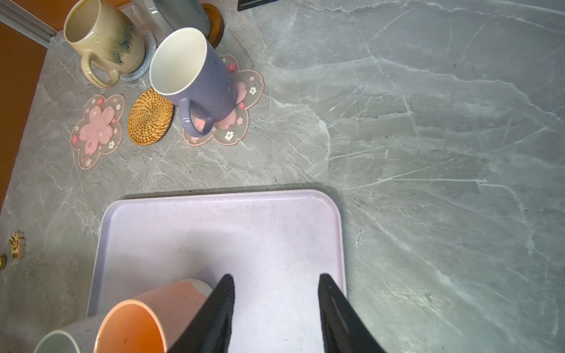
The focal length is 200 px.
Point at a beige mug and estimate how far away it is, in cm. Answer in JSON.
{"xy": [101, 32], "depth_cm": 31.4}
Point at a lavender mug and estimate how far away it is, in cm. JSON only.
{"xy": [185, 53], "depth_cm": 27.4}
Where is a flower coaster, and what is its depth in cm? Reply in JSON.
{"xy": [97, 135], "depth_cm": 39.8}
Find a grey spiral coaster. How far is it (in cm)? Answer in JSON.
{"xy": [132, 76], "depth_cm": 39.7}
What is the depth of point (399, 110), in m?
0.239
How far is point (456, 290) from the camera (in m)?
0.191
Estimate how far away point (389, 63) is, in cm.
25.3
